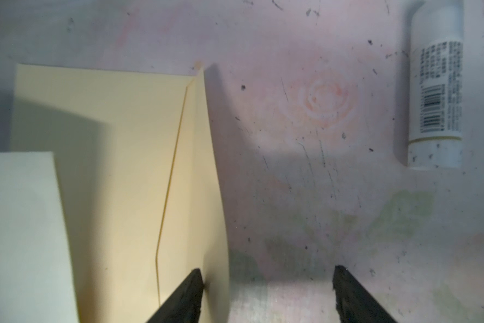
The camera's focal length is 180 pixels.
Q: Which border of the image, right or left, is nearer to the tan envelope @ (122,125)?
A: left
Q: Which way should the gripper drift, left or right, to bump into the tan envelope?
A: left
